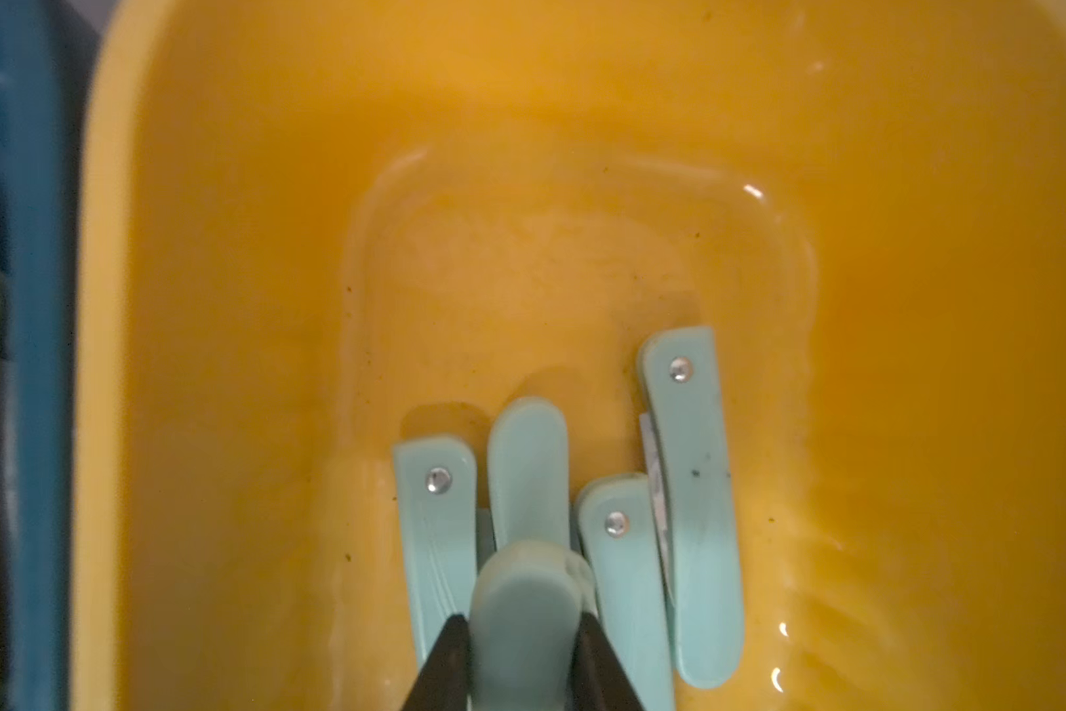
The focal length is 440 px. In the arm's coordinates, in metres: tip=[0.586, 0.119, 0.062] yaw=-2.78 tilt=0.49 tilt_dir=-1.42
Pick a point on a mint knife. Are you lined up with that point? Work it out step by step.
Mint knife: pixel (518, 580)
Where the gripper would land: (524, 638)
Offset right in the picture: about -0.002 m
Offset up in the picture: about 0.017 m
Picture right, in the arm's axes = (cos(yaw), sin(yaw)) = (cos(-2.78), sin(-2.78)) = (-0.935, -0.354)
Picture up, in the arm's axes = (-sin(yaw), cos(yaw)) = (0.354, -0.935)
Move = offset right * picture right + offset up * picture up = -0.002 * (-0.935, -0.354) + 0.017 * (0.354, -0.935) = (0.008, -0.015) m
Target = tip + move = (0.586, 0.119) + (0.008, -0.015) = (0.594, 0.104) m
Length of the move = sqrt(0.008^2 + (-0.015)^2) = 0.017 m
Lined up (within 0.02 m)? 0.017 < 0.02, so yes
